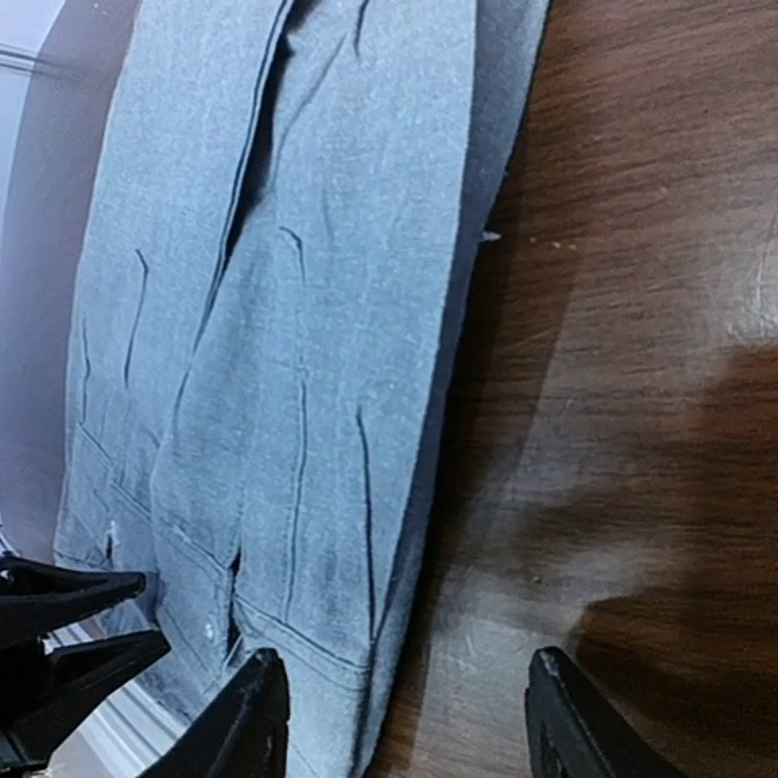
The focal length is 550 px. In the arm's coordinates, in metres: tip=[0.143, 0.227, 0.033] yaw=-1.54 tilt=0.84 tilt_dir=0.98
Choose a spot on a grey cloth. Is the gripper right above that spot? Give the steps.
Grey cloth: at (302, 166)
Spot straight below the gripper: (479, 641)
Offset right in the image: about -0.037 m
Offset up in the image: about 0.109 m
Image right, in the arm's axes = (cos(yaw), sin(yaw)) = (cos(-1.54), sin(-1.54)) = (0.031, -1.000)
Image up, in the arm's axes = (-sin(yaw), cos(yaw)) = (1.000, 0.031)
Move = offset right * image right + offset up * image up = -0.037 * (0.031, -1.000) + 0.109 * (1.000, 0.031) = (0.108, 0.040) m
Goal = tip + move = (0.143, 0.227) + (0.108, 0.040) = (0.251, 0.267) m
Distance to move = sqrt(0.108^2 + 0.040^2) = 0.115 m
Lined up (within 0.02 m)? 0.115 >= 0.02, so no
